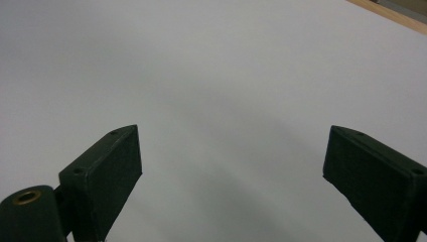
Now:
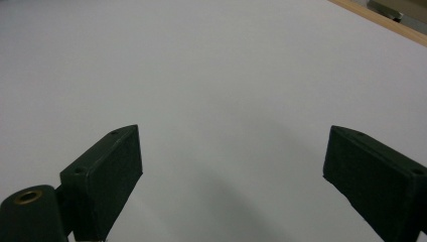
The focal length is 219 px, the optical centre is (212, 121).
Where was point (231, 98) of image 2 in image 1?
[196, 82]
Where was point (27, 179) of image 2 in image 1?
out of view
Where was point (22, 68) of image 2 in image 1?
out of view
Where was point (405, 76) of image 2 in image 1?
[377, 51]
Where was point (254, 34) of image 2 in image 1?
[222, 16]
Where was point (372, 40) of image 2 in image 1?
[344, 18]
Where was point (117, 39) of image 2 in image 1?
[71, 26]
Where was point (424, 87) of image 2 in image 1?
[396, 62]
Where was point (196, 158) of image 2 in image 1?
[157, 147]
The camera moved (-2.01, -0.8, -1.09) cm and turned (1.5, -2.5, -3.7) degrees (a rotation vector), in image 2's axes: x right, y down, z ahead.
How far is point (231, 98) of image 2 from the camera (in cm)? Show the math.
Same point in image 1: (196, 82)
Lens distortion: small
Without the rotation = (196, 82) rotated by (-1.5, 2.5, 3.7) degrees = (208, 87)
Disparity in x = 208 − 231 = -23 px
Pixels from centre = 208 − 212 = -4 px
Depth = (focal length × move right − pixels from centre × move ahead) / disparity = (219 × (-2.01) − (-4) × (-1.09)) / (-23) = (-440.19 − 4.36) / (-23) = -444.55 / (-23) = 19.3 cm
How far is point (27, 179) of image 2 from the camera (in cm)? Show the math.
Same point in image 1: out of view, so can't triangulate
Estimated depth ≈ 13.2 cm
